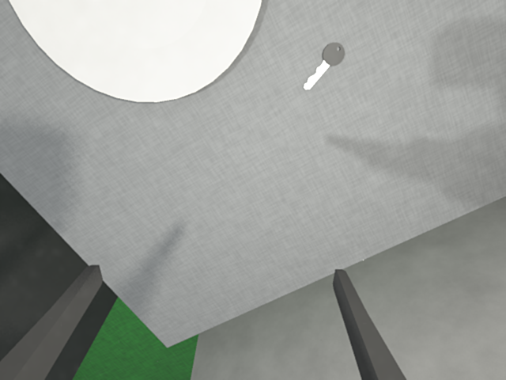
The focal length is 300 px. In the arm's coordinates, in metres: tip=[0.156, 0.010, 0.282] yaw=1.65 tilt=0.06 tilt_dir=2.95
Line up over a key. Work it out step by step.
Key: pixel (328, 60)
Going straight down, the gripper lands at: (239, 122)
Error right in the image ≈ 0.095 m
Error up in the image ≈ 0.068 m
Image right, in the arm's axes = (cos(yaw), sin(yaw)) = (cos(1.65), sin(1.65)) = (-0.079, 0.997)
Image up, in the arm's axes = (-sin(yaw), cos(yaw)) = (-0.997, -0.079)
Move = error right × image right + error up × image up = 0.095 × (-0.079, 0.997) + 0.068 × (-0.997, -0.079) = (-0.075, 0.089) m
New position = tip + move = (0.156, 0.010) + (-0.075, 0.089) = (0.081, 0.099) m
Distance to move = √((-0.075)² + 0.089²) = 0.116 m
Lined up before the move (within 0.02 m)? 0.116 ≥ 0.02, so no
